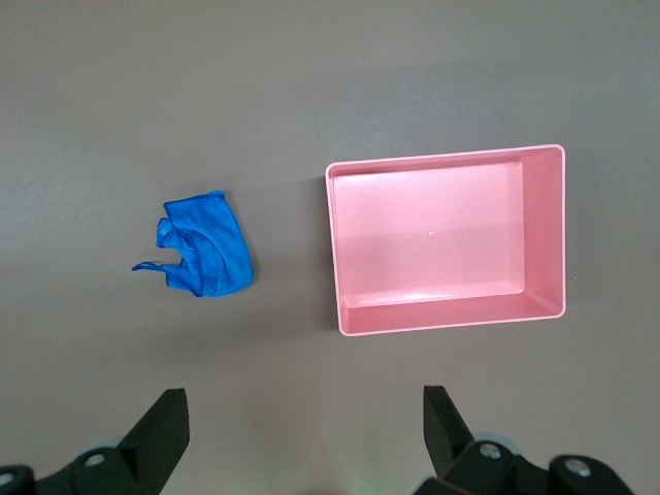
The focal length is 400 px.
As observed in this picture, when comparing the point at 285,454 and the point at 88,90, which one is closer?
the point at 88,90

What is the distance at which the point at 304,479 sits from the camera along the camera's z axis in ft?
2.337

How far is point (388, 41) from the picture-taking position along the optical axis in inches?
23.86

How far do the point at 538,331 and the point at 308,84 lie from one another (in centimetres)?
55.6

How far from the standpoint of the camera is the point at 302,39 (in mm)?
606

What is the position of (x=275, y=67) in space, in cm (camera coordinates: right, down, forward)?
(-8.7, -28.0, 61.1)

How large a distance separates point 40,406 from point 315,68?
0.739 m

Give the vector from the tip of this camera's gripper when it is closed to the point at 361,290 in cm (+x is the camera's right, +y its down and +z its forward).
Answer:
(5.9, 0.8, 49.7)

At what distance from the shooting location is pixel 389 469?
710mm

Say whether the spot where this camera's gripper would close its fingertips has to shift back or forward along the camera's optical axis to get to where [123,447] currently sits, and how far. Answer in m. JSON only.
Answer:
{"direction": "back", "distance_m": 0.048}

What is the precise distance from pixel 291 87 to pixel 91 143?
330 millimetres

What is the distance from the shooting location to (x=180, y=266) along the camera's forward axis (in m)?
0.650

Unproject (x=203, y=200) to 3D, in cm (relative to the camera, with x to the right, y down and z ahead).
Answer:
(-20.2, -7.6, 62.5)

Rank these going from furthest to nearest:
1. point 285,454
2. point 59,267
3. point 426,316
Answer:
point 285,454, point 59,267, point 426,316

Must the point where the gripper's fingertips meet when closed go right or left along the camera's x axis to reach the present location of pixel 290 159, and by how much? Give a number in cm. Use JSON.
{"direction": "left", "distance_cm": 5.6}

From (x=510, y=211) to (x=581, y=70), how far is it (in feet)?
0.785

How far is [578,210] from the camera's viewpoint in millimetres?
643

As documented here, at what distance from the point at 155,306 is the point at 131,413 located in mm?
200

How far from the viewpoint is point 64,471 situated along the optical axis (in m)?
0.101

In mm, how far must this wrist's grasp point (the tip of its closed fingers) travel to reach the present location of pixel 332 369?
539

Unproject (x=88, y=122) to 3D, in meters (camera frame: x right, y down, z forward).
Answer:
(-0.384, -0.200, 0.622)

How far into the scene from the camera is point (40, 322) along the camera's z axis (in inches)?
26.34

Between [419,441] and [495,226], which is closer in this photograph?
[495,226]

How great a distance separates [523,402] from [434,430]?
26.23 inches

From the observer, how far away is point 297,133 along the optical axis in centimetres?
62.6

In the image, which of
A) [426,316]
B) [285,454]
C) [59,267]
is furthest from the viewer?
[285,454]

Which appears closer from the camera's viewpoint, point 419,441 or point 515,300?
point 515,300
